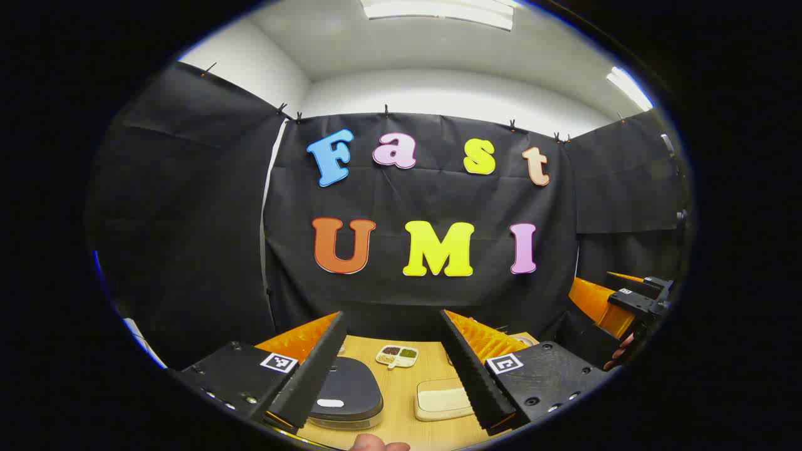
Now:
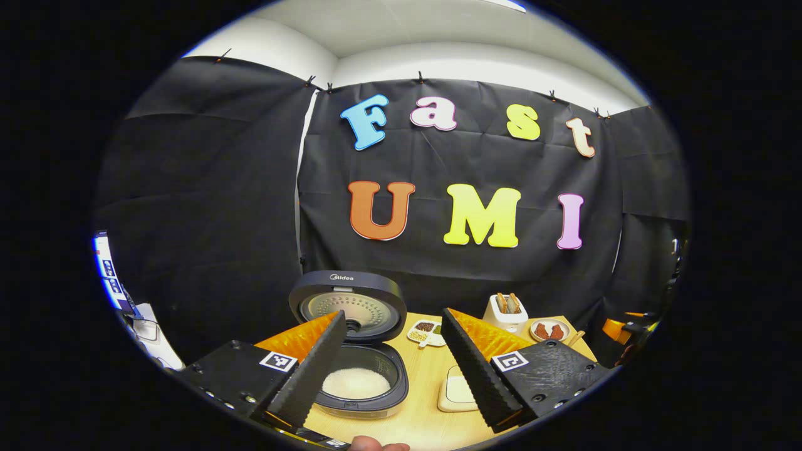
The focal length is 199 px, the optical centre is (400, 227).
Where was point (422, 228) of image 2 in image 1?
[382, 262]
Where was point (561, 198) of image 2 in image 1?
[513, 228]
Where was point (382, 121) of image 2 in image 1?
[346, 158]
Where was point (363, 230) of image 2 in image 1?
[326, 265]
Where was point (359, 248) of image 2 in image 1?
[323, 281]
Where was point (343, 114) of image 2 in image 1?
[309, 148]
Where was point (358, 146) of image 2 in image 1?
[322, 183]
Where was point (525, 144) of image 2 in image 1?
[480, 178]
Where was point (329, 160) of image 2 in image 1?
[294, 194]
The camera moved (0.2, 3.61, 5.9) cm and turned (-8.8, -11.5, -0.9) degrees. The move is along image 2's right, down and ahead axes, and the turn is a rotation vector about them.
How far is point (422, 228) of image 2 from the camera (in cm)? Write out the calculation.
Same point in image 1: (382, 262)
Lens distortion: small
Corrected for the turn = (382, 262) rotated by (8.8, 11.5, 0.9) degrees = (422, 231)
Parallax in y = 231 − 228 = 3 px, too small to triangulate
Depth ≈ 85.1 cm
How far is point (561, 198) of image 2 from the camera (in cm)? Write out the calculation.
Same point in image 1: (513, 228)
Lens distortion: too large to triangulate
Depth ≈ 65.3 cm
